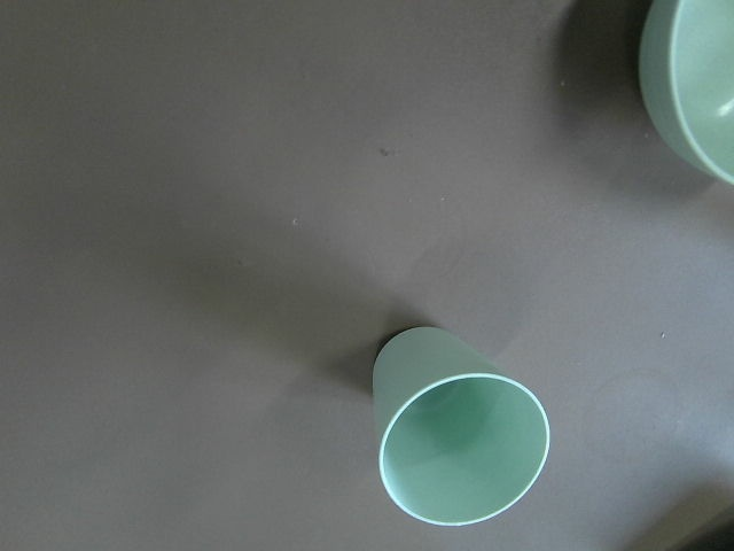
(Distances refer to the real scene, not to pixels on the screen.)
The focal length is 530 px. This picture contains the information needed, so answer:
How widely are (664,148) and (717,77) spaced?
44 millimetres

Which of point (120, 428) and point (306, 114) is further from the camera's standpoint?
point (120, 428)

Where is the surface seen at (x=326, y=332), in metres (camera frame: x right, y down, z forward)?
(-0.023, 0.032, 0.294)

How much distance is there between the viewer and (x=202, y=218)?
0.269m

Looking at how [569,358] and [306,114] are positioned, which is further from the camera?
[569,358]

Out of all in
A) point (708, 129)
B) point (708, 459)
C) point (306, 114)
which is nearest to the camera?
point (306, 114)

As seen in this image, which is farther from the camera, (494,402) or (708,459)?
(708,459)

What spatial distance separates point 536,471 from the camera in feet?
0.784

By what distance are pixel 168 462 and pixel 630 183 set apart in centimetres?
30.5

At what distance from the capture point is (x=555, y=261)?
30.5 cm

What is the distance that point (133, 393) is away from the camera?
0.938 ft

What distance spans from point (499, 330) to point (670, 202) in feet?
0.404

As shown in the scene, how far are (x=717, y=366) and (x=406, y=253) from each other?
0.224m

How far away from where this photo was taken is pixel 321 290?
288 millimetres

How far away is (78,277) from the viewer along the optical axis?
266mm

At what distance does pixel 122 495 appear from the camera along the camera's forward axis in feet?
0.984

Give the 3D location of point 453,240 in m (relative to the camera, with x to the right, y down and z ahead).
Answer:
(0.047, -0.018, 0.292)

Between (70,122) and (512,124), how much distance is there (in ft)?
0.716

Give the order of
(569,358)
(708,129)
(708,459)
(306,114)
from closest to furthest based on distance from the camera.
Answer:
1. (306,114)
2. (708,129)
3. (569,358)
4. (708,459)

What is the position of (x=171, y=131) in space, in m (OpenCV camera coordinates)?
(-0.095, -0.069, 0.256)

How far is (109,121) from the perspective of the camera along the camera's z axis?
251mm

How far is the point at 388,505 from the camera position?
1.084 ft

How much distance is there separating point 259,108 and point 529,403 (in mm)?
188
